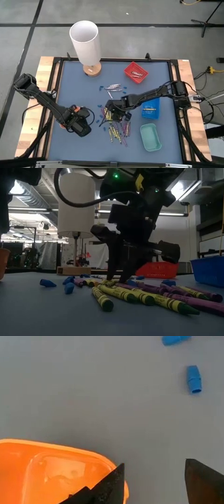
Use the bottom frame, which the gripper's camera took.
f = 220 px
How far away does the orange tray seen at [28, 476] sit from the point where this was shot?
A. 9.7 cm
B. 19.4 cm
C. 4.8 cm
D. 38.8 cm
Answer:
B
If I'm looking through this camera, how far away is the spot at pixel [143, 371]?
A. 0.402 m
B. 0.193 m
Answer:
B
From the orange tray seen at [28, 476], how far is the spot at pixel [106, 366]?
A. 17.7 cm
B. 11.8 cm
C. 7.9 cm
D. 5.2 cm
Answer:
B
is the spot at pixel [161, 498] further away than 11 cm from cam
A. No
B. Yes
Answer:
B
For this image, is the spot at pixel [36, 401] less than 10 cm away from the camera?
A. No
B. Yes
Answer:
A
